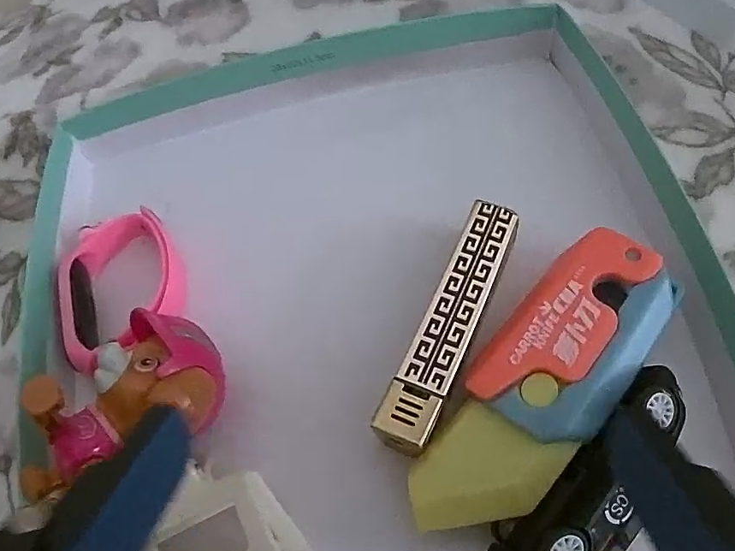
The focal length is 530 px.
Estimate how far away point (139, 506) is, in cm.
7.9
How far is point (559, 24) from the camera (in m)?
0.207
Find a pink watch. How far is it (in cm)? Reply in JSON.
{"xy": [121, 283], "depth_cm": 18.4}
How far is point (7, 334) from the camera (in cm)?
18.2
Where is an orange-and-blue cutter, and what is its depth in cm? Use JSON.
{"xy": [575, 339], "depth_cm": 13.9}
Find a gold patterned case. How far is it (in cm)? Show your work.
Location: (455, 326)
Endpoints: (424, 314), (473, 337)
Span in the image = √((473 − 424)² + (337 − 314)²) = 54 px
True span ≈ 1.5 cm
Distance = focal length × true span / span in the image = 530 × 1.5 / 54 = 14.7 cm
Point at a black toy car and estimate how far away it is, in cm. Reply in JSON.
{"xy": [592, 527], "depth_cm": 10.8}
